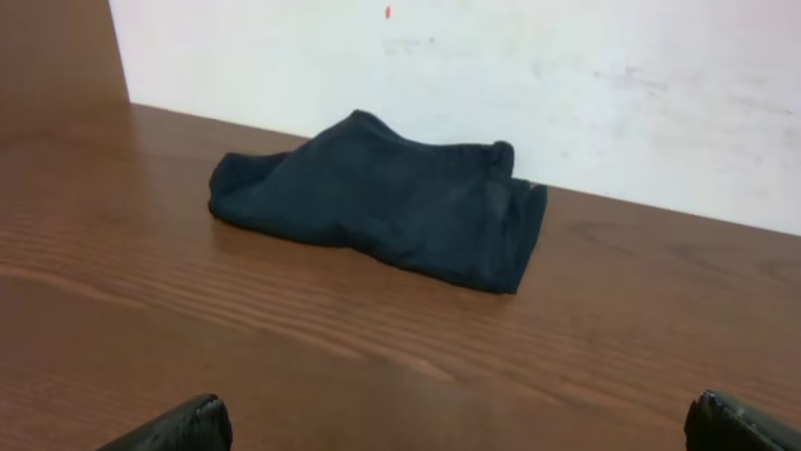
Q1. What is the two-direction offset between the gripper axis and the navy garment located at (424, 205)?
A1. 3.2cm left and 9.0cm down

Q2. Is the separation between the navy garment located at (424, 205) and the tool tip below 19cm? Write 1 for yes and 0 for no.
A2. 0

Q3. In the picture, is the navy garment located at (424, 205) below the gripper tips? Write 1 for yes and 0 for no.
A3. 0

